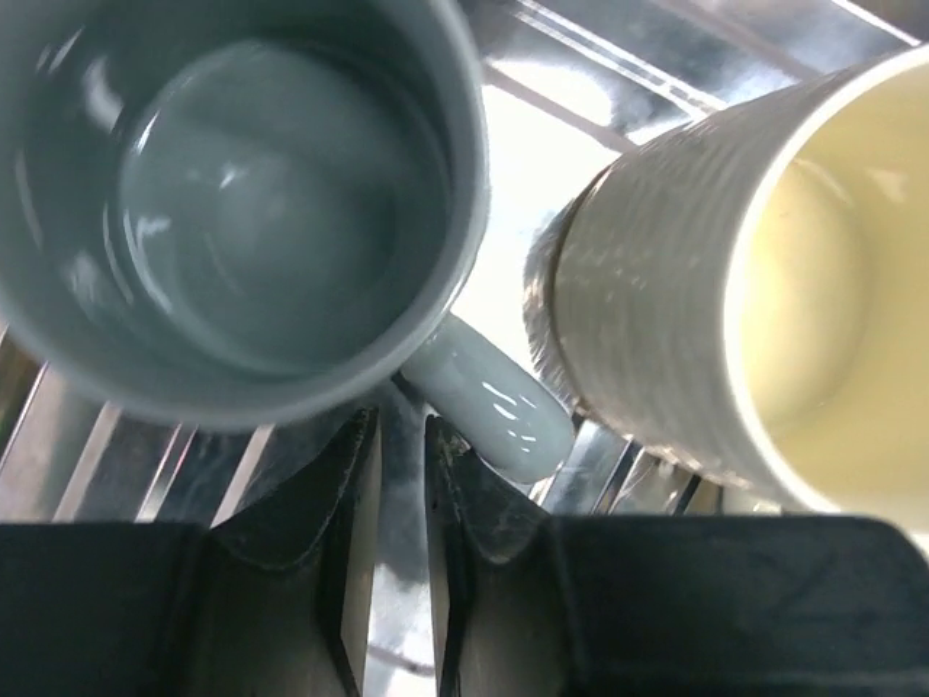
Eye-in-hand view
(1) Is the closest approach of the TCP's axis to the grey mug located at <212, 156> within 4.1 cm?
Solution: No
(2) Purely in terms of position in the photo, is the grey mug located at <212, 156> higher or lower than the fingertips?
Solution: In the photo, the grey mug located at <212, 156> appears higher than the fingertips.
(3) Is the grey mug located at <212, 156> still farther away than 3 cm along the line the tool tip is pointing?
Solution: Yes
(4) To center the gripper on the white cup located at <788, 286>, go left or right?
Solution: Measured against the claw, the white cup located at <788, 286> lies right.
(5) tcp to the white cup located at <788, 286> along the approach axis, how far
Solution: Projected onto the approach axis, the distance from the fingertips to the white cup located at <788, 286> comes to 41 mm.
